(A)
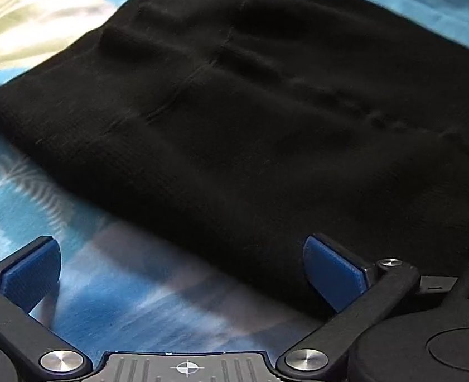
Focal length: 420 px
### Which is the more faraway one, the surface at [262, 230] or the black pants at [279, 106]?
Probably the black pants at [279, 106].

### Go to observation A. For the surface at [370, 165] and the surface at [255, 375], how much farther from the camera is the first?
That's about 15.6 centimeters.

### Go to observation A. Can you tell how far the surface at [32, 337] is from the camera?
It's about 7.0 centimeters away.

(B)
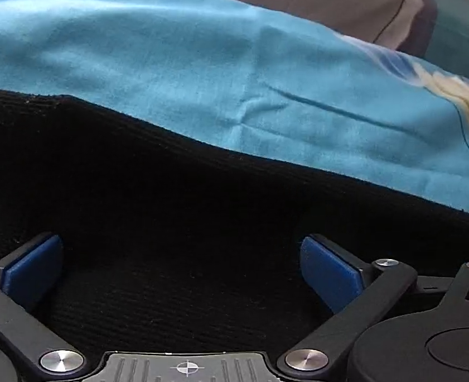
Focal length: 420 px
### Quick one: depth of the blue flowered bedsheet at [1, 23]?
It's about 20.2 centimeters away.

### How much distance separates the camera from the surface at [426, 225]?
Somewhere near 15.0 centimeters.

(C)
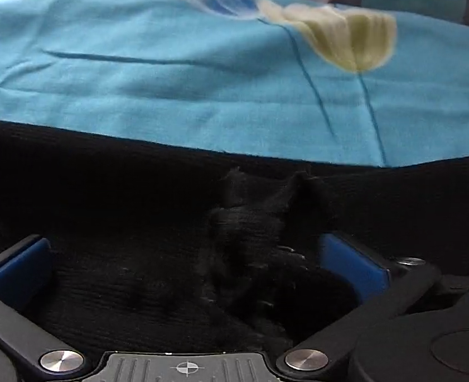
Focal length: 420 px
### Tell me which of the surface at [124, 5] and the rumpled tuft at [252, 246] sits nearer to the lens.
That's the rumpled tuft at [252, 246].

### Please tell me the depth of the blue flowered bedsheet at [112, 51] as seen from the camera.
Roughly 24.5 centimeters from the viewpoint.

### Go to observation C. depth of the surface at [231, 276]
The surface at [231, 276] sits about 14.1 centimeters away.

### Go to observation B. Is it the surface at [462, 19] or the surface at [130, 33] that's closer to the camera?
The surface at [130, 33] is closest.

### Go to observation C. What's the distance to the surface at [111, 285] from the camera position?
Around 13.4 centimeters.

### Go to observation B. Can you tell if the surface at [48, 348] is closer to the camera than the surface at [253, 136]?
yep

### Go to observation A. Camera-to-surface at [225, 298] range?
I'd say 16.3 centimeters.

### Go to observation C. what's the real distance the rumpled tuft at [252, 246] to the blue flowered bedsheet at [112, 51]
Looks like 16.8 centimeters.

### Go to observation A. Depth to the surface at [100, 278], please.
Looks like 15.5 centimeters.

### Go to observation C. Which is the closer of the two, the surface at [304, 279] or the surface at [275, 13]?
The nearer one is the surface at [304, 279].

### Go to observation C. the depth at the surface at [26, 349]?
6.6 centimeters.

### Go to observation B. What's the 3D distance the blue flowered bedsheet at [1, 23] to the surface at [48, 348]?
About 21.0 centimeters, straight-line.

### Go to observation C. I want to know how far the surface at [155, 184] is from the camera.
It's about 15.6 centimeters away.

